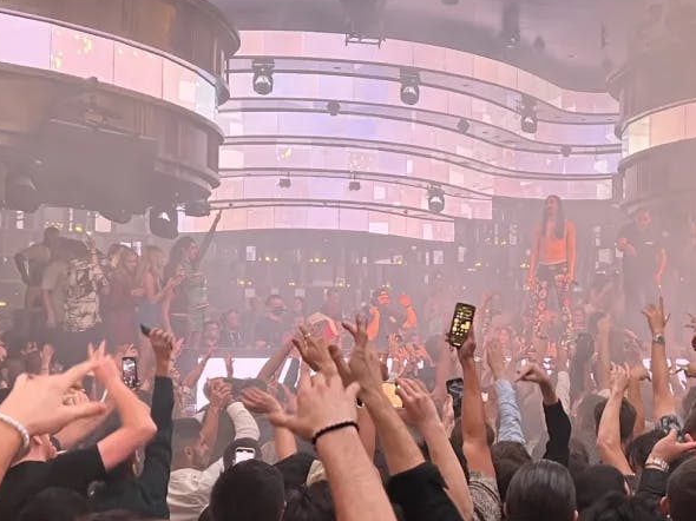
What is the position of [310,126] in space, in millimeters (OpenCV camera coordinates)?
(-956, -3636, 27253)

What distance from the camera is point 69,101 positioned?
1095cm

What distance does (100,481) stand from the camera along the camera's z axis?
355 centimetres

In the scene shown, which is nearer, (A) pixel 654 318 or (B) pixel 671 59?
(A) pixel 654 318

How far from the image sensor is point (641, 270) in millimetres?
16575

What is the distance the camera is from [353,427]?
1705mm

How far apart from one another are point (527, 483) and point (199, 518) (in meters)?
1.41

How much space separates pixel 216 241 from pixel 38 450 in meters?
24.5

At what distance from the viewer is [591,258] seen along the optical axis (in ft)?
84.7

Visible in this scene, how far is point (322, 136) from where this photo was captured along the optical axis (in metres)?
27.4

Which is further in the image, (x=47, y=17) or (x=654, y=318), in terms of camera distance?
(x=47, y=17)

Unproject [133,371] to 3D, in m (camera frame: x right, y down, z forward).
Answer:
(-0.90, 0.48, 4.37)

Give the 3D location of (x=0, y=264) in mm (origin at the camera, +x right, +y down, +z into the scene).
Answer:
(-7127, 100, 21747)

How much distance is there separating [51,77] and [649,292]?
1023cm

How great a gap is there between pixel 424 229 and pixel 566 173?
5.18 m

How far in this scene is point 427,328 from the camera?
72.8ft

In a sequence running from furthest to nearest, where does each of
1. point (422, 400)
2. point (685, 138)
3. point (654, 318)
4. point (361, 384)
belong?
point (685, 138)
point (654, 318)
point (422, 400)
point (361, 384)

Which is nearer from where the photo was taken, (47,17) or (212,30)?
(47,17)

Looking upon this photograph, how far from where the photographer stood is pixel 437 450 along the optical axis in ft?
9.17

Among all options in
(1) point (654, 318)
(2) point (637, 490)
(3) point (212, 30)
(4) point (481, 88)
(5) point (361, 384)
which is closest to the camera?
(5) point (361, 384)

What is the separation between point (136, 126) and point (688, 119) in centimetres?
877

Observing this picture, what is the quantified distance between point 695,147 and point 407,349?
6.84 m

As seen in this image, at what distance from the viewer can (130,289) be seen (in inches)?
454
